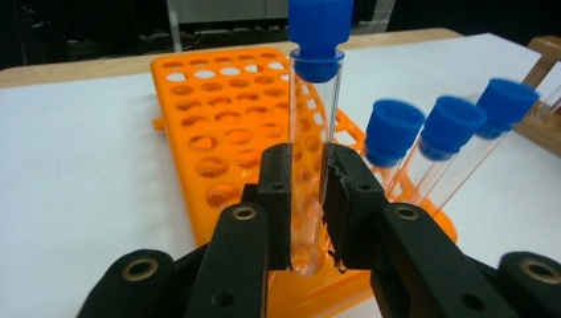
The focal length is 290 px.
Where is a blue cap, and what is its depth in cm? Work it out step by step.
Position in the image: (396, 122)
Edges: (369, 123), (410, 144)
Apparent size = sqrt((410 - 369)^2 + (144 - 123)^2) = 46 px
Real size ≈ 1.4 cm
Depth = focal length * real size / apparent size = 290 * 1.4 / 46 = 8.8 cm
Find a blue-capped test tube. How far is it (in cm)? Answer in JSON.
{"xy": [454, 119], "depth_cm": 9.1}
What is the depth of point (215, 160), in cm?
16.9
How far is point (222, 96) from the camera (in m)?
0.222
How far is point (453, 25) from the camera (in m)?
1.195
